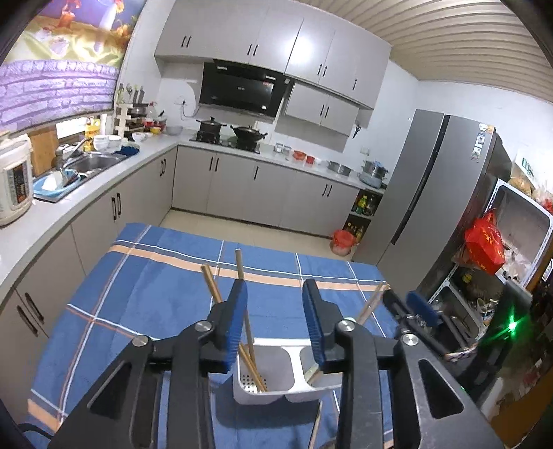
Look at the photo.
> Say which is more distant from the camera: the blue plaid tablecloth near (155, 294) or the white utensil holder near (273, 387). Answer in a sentence.
Between the blue plaid tablecloth near (155, 294) and the white utensil holder near (273, 387), the greater distance from the camera belongs to the blue plaid tablecloth.
> What is the true 3D distance from the white utensil holder near (273, 387) to the blue plaid tablecloth near (155, 294) in inches? Answer in a sentence.
A string stretched from the white utensil holder near (273, 387) to the blue plaid tablecloth near (155, 294) would measure 10.9 inches.
> Quick one: the surface at (249, 250) or the surface at (416, 241), which is farther out from the camera? Answer in a sentence.
Measured from the camera, the farther of the surface at (416, 241) and the surface at (249, 250) is the surface at (416, 241).
> For the log: distance between the surface at (287, 368) and the surface at (249, 250) in inches? Answer in a sentence.
The surface at (249, 250) lies at a distance from the surface at (287, 368) of about 14.8 inches.
> Can you tell me whether the surface at (189, 229) or the surface at (331, 269) is closer to the camera? Answer in a sentence.
Checking the surface at (189, 229) against the surface at (331, 269), the one with less depth is the surface at (331, 269).
> What's the distance to the surface at (225, 126) from the camera position in inches? Answer in a sentence.
From where the picture was taken, the surface at (225, 126) is about 85.6 inches away.
> Depth check: which is nearer the camera, the surface at (292, 139) or the surface at (287, 368)? Answer in a sentence.
Out of the surface at (292, 139) and the surface at (287, 368), closest to the camera is the surface at (287, 368).
> what's the real distance the surface at (189, 229) to the surface at (331, 269)
Use inches. Answer in a sentence.
A string stretched from the surface at (189, 229) to the surface at (331, 269) would measure 64.2 inches.
